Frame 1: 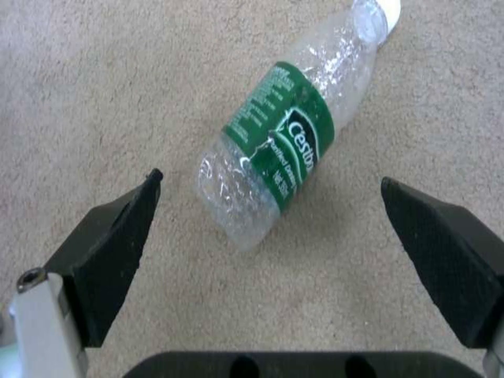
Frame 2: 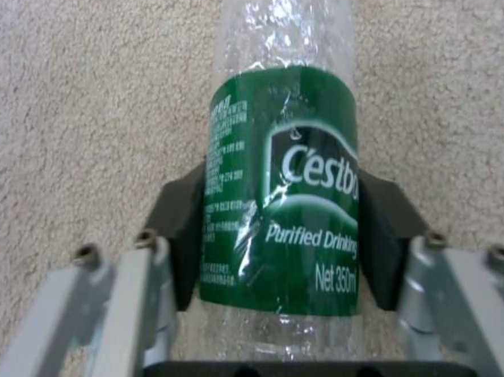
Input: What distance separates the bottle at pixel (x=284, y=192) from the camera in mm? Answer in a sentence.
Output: In this image, the depth of the bottle at pixel (x=284, y=192) is roughly 88 millimeters.
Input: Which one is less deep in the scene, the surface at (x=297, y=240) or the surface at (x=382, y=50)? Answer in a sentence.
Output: Of the surface at (x=382, y=50) and the surface at (x=297, y=240), the one nearer the lens is the surface at (x=297, y=240).
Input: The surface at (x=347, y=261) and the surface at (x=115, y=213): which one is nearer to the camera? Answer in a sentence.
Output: Checking the surface at (x=347, y=261) against the surface at (x=115, y=213), the one with less depth is the surface at (x=347, y=261).
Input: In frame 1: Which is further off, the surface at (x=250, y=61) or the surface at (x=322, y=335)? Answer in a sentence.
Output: Depth comparison of the surface at (x=250, y=61) and the surface at (x=322, y=335): the farther is the surface at (x=250, y=61).
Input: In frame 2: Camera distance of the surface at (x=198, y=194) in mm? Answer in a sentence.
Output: In camera coordinates, the surface at (x=198, y=194) has a depth of 106 millimeters.
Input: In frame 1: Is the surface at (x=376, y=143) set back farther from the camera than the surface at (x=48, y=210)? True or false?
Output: False
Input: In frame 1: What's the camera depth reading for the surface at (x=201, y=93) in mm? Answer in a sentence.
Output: From where the picture was taken, the surface at (x=201, y=93) is about 194 millimeters away.
